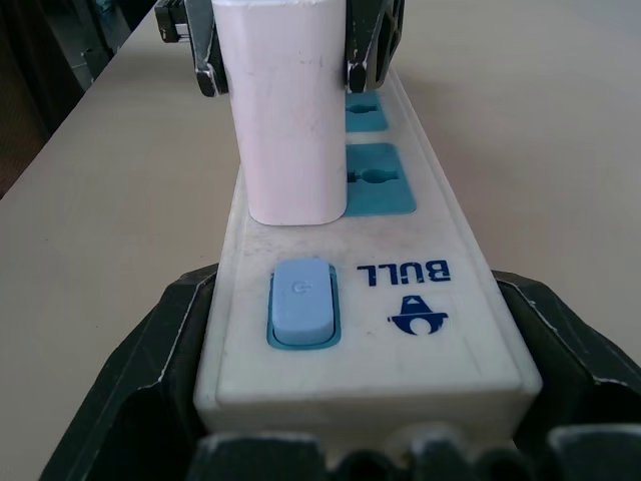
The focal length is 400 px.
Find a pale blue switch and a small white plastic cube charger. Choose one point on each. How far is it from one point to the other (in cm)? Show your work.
Pale blue switch: at (297, 302), depth ≈ 7.1 cm
Small white plastic cube charger: at (283, 111), depth ≈ 7.5 cm
Gap across the image ≈ 3.6 cm
Depth gap = 7.5 - 7.1 = 0.4 cm
Total distance = sqrt(gap across the image^2 + depth gap^2) = sqrt(3.6^2 + 0.4^2) = 3.6 cm
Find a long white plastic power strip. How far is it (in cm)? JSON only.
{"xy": [400, 251], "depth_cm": 8.5}
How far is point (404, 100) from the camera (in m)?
0.14
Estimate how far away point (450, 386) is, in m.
0.06
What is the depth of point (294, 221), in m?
0.09
